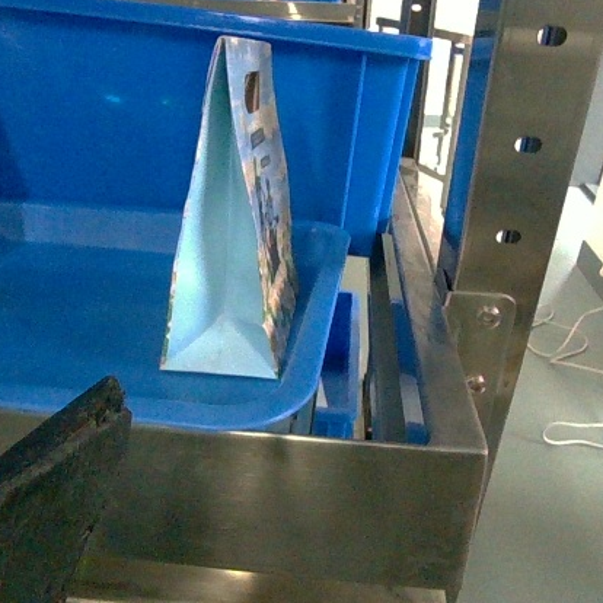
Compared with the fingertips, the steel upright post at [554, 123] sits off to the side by 4.2 inches right.
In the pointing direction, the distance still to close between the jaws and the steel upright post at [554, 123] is 8.4 inches.
